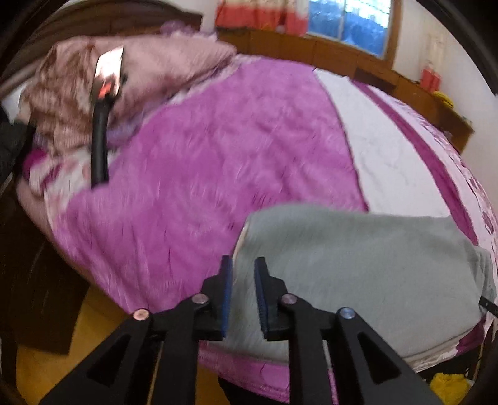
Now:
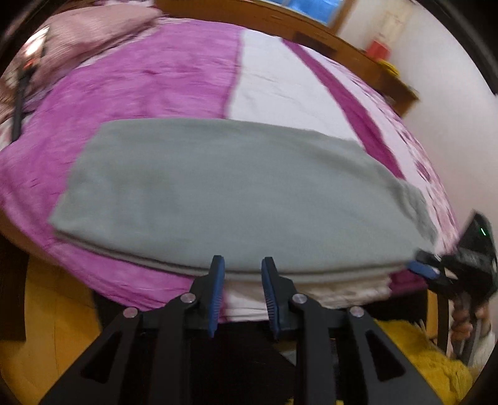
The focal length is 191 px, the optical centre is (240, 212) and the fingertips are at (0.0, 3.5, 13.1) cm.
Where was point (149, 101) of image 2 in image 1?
[289, 176]
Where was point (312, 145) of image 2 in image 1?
[428, 232]
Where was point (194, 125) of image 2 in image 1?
[355, 223]
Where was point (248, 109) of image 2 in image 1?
[376, 190]
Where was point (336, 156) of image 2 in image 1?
[441, 239]
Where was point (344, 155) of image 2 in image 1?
[446, 236]
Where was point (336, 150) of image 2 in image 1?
[441, 232]
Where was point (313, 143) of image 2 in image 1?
[428, 230]
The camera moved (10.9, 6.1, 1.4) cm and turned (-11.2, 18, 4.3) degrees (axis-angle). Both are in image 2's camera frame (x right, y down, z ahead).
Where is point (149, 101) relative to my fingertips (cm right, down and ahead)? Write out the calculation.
Match in image 1: (289, 176)
Lens distortion: too large to triangulate
Estimated depth ≈ 21.4 cm
Right of the camera ≈ -12.9 cm
Down from the camera ≈ -15.8 cm
Offset = (right, down, depth) - fingertips = (-12.9, -15.8, 21.4) - (0.0, 3.5, 13.1) = (-12.9, -19.3, 8.3) cm
Between the fingers? no
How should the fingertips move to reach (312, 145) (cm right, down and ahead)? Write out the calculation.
Match in image 1: (428, 232)
Lens distortion: too large to triangulate
Estimated depth ≈ 23.8 cm
Right of the camera ≈ 10.0 cm
Down from the camera ≈ -9.3 cm
Offset = (right, down, depth) - fingertips = (10.0, -9.3, 23.8) - (0.0, 3.5, 13.1) = (10.0, -12.8, 10.7) cm
Between the fingers? no
